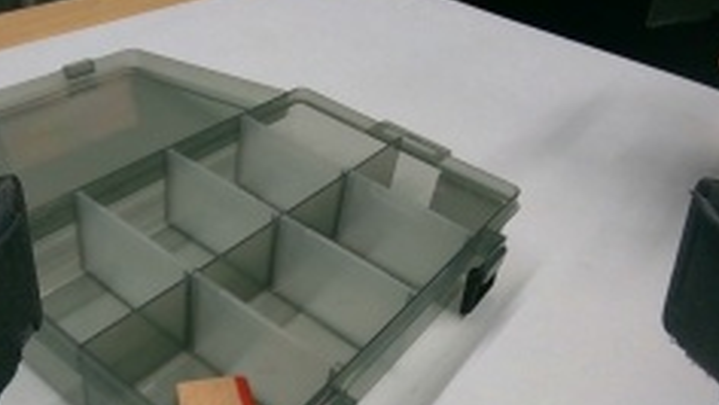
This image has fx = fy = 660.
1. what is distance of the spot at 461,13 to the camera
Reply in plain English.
The z-distance from the camera to the spot at 461,13 is 63 cm.
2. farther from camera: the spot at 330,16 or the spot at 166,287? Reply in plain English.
In this photo, of the spot at 330,16 and the spot at 166,287, the more distant one is the spot at 330,16.
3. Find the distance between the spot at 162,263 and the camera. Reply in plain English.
Measured from the camera, the spot at 162,263 is 23 cm away.
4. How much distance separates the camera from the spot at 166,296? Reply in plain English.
The spot at 166,296 appears at a camera distance of 22 cm.
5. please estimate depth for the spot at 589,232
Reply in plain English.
Along the camera's viewing axis, the spot at 589,232 is 37 cm out.
